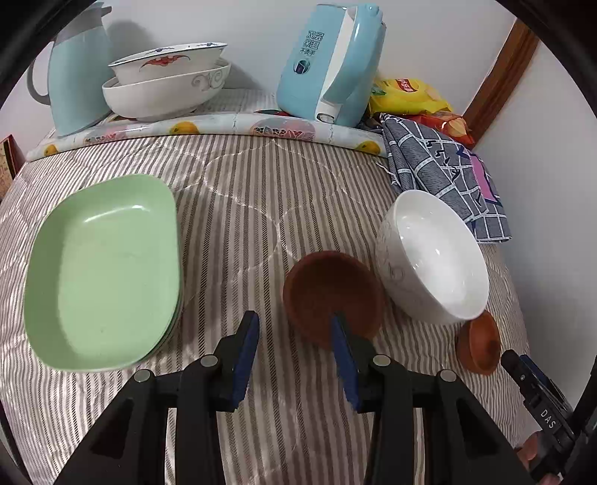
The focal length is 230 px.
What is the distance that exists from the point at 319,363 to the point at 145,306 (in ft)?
0.413

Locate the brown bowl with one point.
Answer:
(332,295)

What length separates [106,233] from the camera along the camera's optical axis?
138mm

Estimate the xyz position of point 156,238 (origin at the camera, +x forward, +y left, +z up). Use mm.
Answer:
(146, 101, 15)

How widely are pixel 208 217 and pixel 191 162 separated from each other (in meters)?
0.081

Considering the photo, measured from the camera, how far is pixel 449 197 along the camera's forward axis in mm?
211

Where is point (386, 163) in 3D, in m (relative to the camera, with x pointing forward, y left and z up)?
(0.299, -0.136, 0.141)

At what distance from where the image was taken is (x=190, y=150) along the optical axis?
22.2 centimetres

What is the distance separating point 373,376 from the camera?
0.223 ft

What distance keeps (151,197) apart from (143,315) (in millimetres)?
87

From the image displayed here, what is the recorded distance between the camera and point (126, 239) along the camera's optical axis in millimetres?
141

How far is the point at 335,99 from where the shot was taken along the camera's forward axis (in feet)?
0.775

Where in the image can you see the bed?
(239, 194)

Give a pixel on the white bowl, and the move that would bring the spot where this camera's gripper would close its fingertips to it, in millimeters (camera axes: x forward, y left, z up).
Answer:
(433, 257), offset (67, -137, 36)

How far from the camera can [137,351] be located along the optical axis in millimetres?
110

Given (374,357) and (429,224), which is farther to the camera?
(429,224)

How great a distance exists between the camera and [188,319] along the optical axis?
5.61 inches

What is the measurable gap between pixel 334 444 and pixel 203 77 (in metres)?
0.375

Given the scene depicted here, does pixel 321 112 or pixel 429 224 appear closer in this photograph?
pixel 429 224

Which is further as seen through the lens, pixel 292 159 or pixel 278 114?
pixel 278 114

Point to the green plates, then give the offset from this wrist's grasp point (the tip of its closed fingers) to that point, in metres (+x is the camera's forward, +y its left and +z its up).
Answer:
[101,269], offset (-0.002, 0.146, 0.027)
